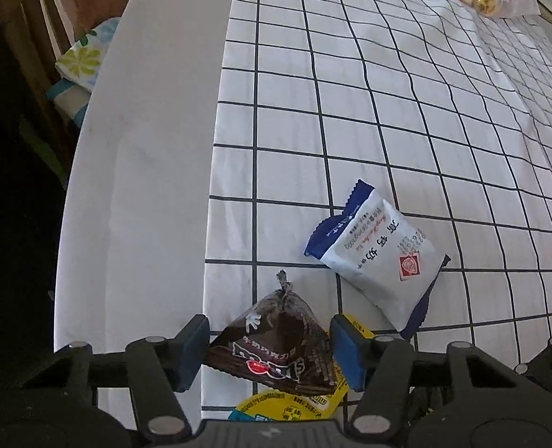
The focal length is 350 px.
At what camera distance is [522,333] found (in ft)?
0.669

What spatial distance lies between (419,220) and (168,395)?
0.201m

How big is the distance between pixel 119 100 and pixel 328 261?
0.180 m

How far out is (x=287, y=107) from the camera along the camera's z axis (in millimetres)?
243

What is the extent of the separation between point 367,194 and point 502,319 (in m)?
0.135

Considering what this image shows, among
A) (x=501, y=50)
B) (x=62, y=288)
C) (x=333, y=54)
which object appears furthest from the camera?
(x=501, y=50)

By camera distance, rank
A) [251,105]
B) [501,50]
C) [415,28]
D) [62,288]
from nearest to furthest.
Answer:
1. [62,288]
2. [251,105]
3. [415,28]
4. [501,50]

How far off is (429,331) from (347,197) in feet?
0.323

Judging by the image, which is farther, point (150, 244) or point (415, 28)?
point (415, 28)

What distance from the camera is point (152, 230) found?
0.187m

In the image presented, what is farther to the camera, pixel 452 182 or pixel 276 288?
pixel 452 182

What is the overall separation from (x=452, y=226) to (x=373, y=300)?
94 mm

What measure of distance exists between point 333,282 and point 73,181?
16.8 centimetres

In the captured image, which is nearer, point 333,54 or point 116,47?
point 116,47

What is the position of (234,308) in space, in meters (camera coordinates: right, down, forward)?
(-0.021, 0.043, 0.176)

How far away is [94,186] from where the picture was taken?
0.190m

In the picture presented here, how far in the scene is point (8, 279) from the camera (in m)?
0.315

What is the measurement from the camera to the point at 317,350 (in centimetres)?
14.8

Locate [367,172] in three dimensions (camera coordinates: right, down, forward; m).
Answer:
(0.062, -0.035, 0.232)

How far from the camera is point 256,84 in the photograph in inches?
9.79

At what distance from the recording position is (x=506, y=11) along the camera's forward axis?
0.436m

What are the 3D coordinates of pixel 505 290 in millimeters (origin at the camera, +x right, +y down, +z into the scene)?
(171, 47, 216)

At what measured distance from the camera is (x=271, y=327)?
0.133m
